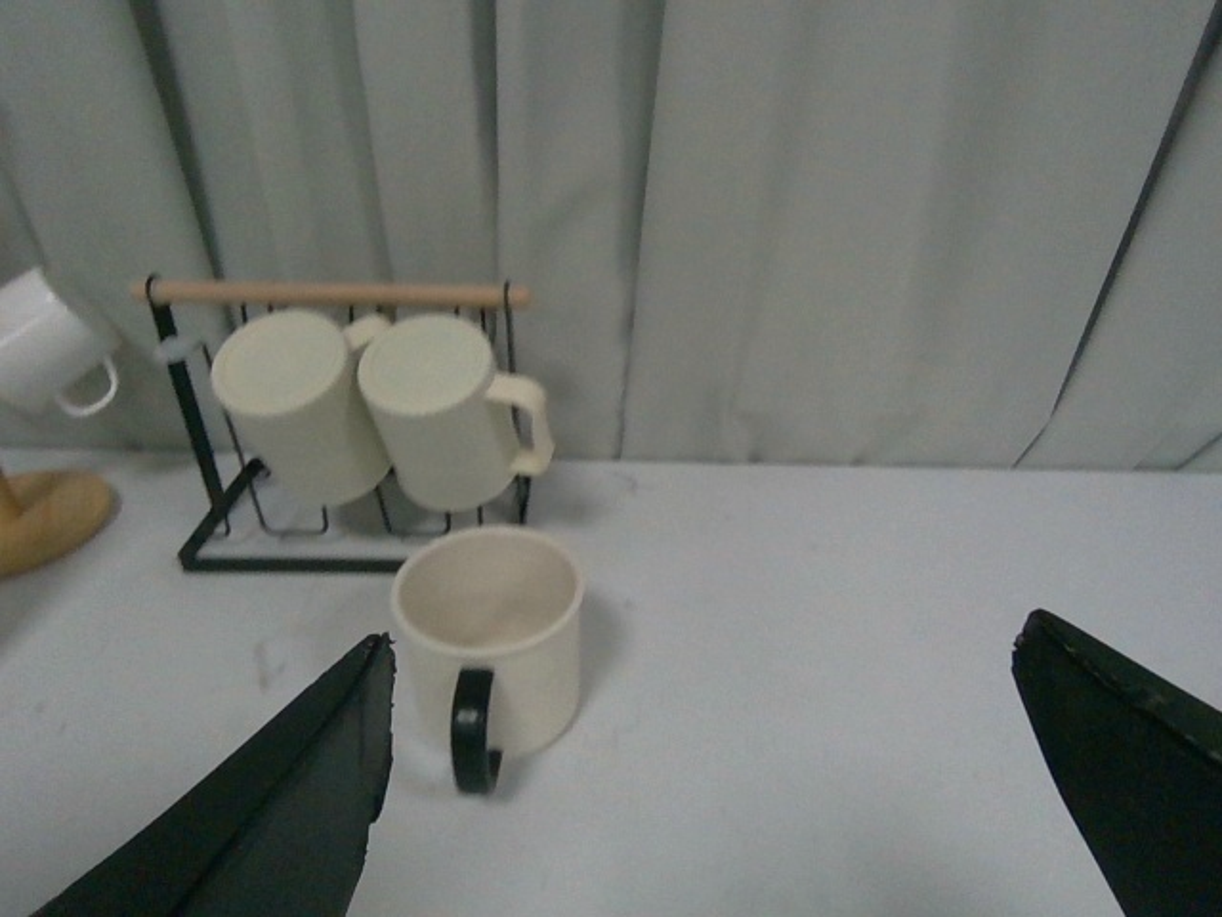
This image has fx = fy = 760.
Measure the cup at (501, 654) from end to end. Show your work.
True span ≈ 11.9 cm
Endpoints: (470, 529), (527, 753)
Span in pixels = sqrt((527 - 470)^2 + (753 - 529)^2) = 231 px
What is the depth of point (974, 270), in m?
0.52
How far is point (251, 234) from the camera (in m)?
0.52
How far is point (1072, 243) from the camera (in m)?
0.50
